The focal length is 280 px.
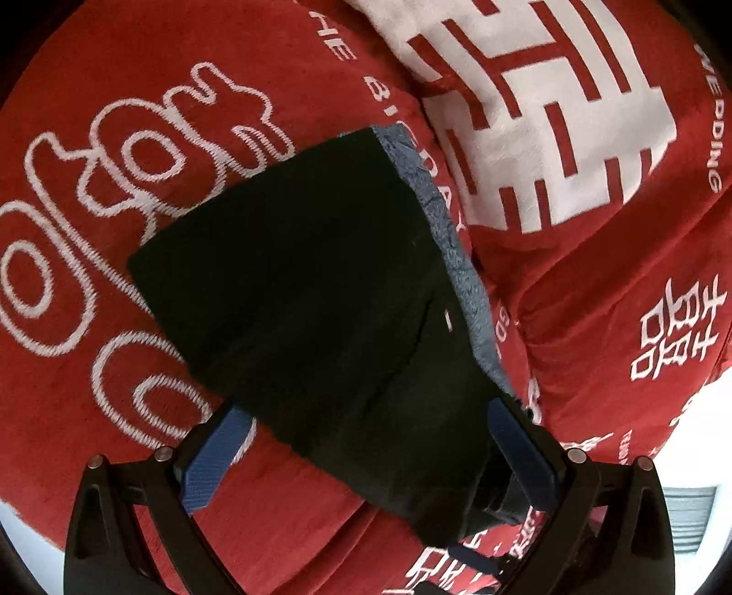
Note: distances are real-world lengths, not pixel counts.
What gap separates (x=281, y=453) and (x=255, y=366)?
6.0 cm

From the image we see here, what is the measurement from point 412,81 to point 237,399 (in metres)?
0.323

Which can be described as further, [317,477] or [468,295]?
[468,295]

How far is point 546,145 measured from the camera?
0.644ft

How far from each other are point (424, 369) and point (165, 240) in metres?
0.165

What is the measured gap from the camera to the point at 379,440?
0.514 feet

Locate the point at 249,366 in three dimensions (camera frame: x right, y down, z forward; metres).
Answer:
(-0.044, 0.020, 0.096)

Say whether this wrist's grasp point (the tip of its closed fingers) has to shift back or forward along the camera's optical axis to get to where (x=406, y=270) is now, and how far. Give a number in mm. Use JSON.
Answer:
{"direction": "forward", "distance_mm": 28}

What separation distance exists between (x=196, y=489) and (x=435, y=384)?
0.173 m

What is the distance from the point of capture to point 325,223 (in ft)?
0.406

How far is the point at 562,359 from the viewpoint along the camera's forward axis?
15.87 inches

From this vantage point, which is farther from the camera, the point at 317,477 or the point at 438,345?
the point at 438,345

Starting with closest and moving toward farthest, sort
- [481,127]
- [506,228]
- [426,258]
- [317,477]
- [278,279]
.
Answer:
1. [278,279]
2. [317,477]
3. [426,258]
4. [481,127]
5. [506,228]

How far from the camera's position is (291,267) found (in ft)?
0.365

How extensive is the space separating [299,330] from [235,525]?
114mm

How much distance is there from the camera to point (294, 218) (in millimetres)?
111

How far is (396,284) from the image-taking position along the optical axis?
154mm

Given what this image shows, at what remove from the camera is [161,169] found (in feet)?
0.272

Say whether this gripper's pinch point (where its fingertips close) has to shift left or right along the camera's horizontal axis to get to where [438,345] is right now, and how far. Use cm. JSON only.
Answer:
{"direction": "right", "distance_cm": 5.0}

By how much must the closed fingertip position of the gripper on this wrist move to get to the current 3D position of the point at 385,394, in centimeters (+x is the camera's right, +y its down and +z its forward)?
(1.0, 1.2, 2.7)

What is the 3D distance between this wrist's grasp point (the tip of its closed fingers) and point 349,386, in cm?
1.0

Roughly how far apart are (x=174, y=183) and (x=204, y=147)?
0.93 inches

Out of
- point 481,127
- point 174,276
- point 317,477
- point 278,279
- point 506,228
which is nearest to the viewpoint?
point 174,276

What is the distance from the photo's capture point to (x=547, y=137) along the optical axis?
191mm

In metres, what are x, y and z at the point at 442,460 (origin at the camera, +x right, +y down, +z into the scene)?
(0.064, 0.128, 0.216)

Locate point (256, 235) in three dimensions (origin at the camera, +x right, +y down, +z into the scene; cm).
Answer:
(-4.2, -2.9, 9.8)

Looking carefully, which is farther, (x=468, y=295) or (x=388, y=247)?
(x=468, y=295)
